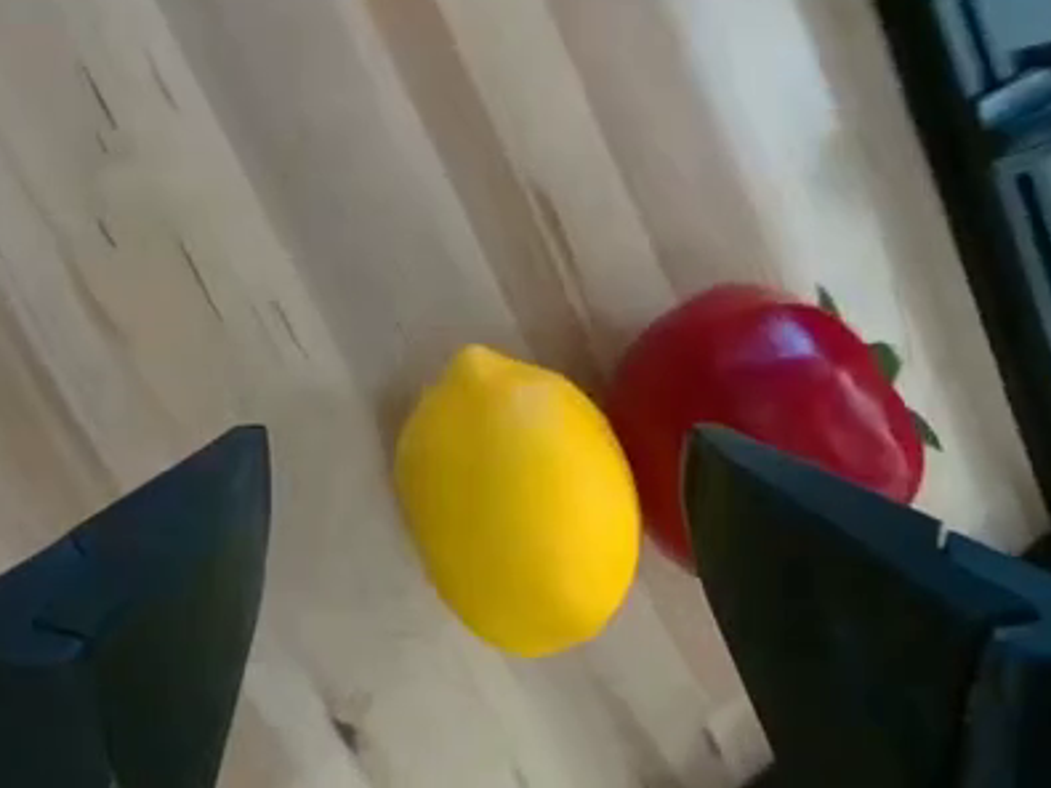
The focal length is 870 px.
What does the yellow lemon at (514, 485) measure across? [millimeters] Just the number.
49
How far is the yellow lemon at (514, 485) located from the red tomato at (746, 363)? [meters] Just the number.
0.060
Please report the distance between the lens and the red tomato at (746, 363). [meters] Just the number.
0.193
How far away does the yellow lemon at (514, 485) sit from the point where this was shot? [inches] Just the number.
7.1
